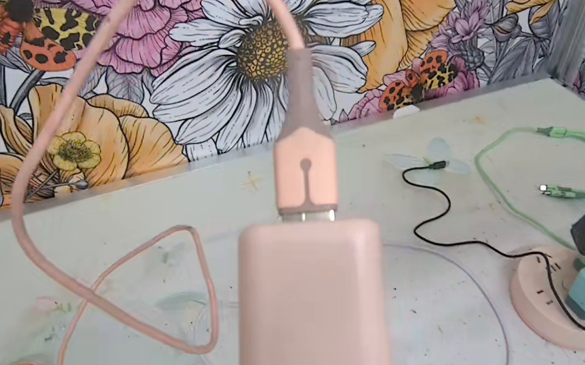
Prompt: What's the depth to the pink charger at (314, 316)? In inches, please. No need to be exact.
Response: 3 in

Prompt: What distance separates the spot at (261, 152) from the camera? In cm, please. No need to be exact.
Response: 69 cm

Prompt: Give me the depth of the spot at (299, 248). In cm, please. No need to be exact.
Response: 8 cm

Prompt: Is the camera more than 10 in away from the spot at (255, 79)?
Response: Yes

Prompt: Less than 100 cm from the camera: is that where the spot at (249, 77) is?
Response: Yes

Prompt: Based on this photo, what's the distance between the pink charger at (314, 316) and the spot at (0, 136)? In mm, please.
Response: 611 mm

